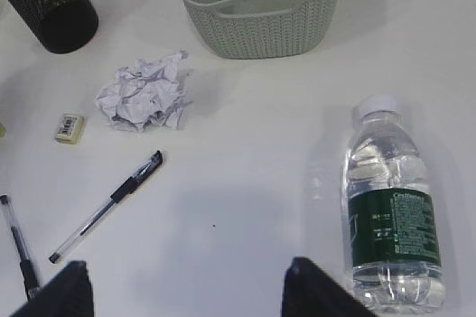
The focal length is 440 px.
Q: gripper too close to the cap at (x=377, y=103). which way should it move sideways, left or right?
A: left
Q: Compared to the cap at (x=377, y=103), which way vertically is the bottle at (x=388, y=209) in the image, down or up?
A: down
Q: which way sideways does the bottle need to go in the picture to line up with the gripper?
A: left
